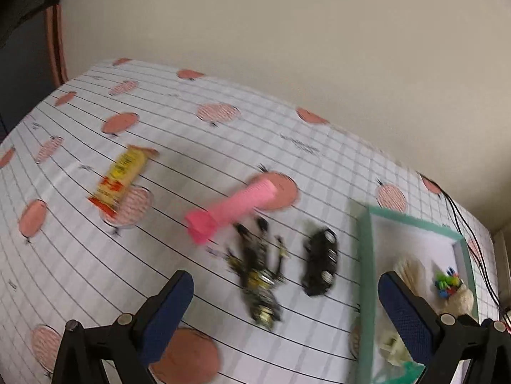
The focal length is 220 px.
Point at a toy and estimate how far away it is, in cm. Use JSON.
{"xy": [318, 279], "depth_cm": 20.0}
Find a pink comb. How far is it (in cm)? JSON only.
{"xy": [223, 213], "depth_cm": 21.5}
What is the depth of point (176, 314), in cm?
8.2
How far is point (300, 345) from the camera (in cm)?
18.6
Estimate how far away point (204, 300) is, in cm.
18.7
